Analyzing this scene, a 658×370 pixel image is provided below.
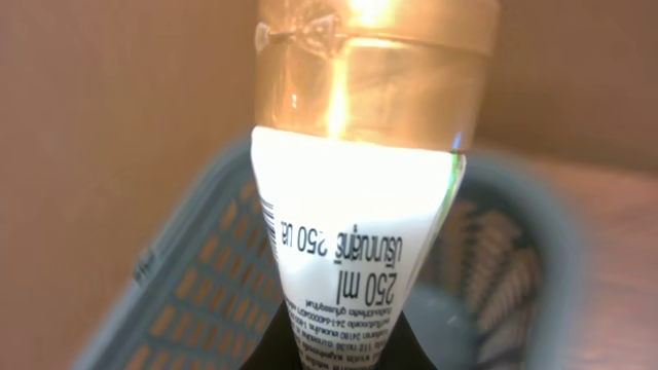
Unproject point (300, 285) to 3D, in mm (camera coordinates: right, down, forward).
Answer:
(-6, 20, 68)

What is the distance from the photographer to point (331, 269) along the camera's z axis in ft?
0.215

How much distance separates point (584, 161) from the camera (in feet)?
1.657

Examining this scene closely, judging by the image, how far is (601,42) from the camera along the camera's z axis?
14.56 inches

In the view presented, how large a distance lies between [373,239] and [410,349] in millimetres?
22

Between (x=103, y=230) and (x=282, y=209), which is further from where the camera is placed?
(x=103, y=230)

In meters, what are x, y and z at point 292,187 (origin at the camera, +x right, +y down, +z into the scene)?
(-0.007, 0.000, 0.066)

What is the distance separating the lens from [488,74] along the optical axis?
18.56 inches

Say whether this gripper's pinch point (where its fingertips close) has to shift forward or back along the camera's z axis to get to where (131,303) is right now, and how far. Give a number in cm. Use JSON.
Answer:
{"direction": "forward", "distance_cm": 19.5}

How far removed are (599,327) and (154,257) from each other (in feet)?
1.644

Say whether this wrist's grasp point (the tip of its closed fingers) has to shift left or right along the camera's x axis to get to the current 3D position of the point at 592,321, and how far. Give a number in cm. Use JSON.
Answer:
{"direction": "right", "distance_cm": 31.7}

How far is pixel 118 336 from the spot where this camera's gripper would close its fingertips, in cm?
27.3

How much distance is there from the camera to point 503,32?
0.416 m

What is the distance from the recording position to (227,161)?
1.175 ft

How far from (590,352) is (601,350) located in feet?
0.038

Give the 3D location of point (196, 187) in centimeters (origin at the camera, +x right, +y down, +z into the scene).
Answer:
(-13.7, 0.1, 34.4)

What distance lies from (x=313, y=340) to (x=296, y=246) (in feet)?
0.063

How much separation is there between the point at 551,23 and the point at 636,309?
35.1 cm

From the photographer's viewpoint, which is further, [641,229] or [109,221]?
[641,229]

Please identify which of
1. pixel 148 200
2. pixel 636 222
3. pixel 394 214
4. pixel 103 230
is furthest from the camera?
pixel 636 222

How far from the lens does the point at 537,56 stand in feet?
1.369

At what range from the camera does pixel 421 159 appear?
62mm

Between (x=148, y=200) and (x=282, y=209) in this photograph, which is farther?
(x=148, y=200)

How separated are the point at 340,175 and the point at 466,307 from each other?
40.4 cm

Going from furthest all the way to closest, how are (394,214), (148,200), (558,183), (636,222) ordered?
(558,183), (636,222), (148,200), (394,214)

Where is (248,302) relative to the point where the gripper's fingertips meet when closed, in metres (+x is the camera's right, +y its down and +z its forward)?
(-0.095, 0.103, 0.296)

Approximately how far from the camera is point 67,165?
344 mm
